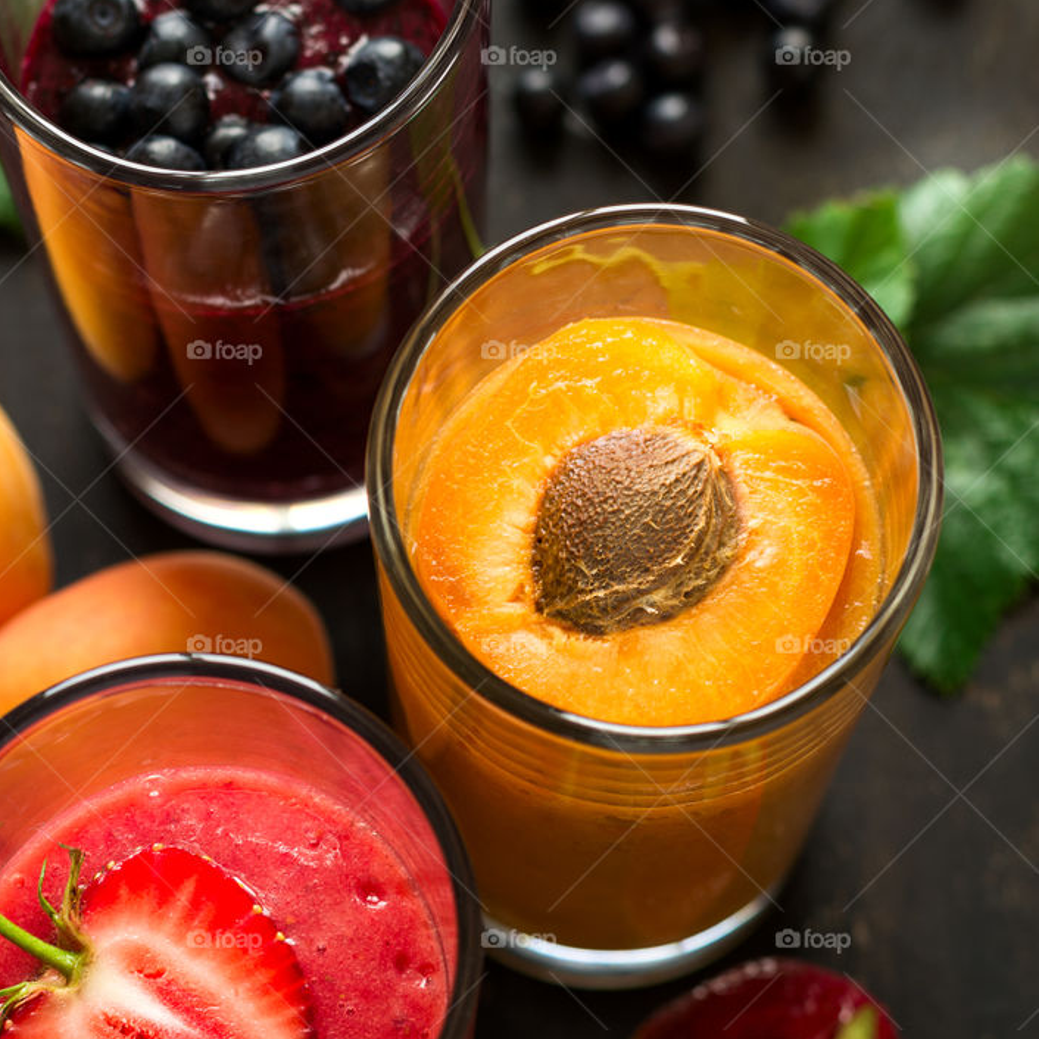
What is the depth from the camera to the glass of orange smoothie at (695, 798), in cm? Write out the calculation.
Edges: (642, 206), (642, 986)
Real span parallel to the image plane ≈ 10.1 cm
Apparent span = 986 - 206 = 780 px
Focal length ≈ 4060 px
Depth = focal length * real span / apparent span = 4060 * 10.1 / 780 = 52.6 cm
